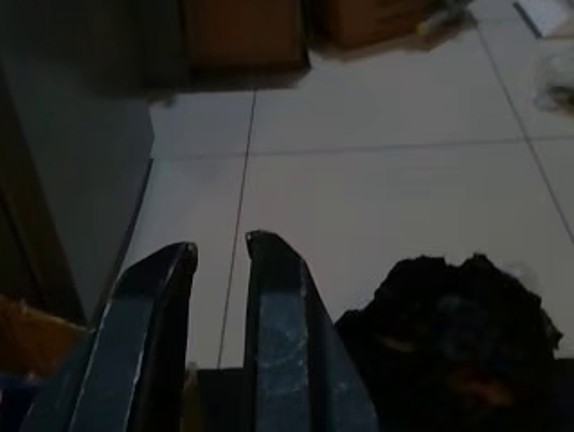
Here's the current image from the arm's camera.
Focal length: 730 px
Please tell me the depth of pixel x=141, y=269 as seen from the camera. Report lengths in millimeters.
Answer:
~97 millimeters
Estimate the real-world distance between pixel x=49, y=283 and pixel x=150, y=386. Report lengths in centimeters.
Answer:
~101.5 centimeters
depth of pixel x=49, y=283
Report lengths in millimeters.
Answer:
~1038 millimeters
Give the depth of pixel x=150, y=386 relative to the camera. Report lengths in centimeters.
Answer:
~7.8 centimeters
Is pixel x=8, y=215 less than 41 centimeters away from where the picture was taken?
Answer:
No
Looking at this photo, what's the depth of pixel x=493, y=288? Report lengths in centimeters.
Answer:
~101.2 centimeters
